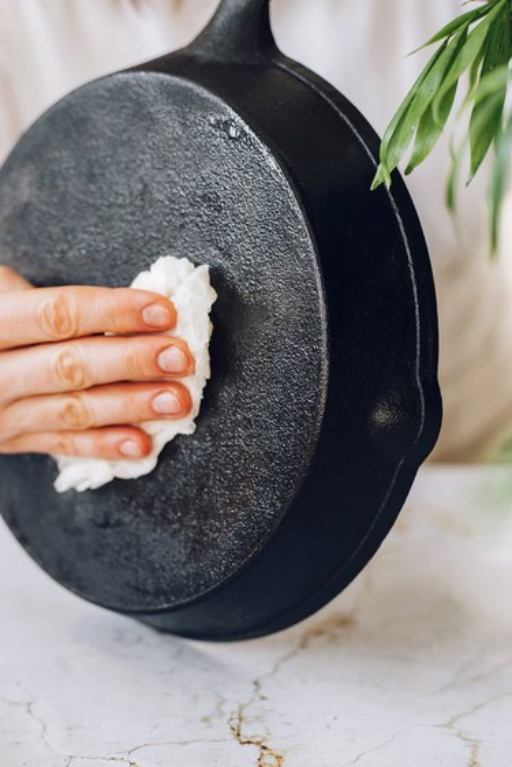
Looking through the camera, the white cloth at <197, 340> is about 662 mm away.
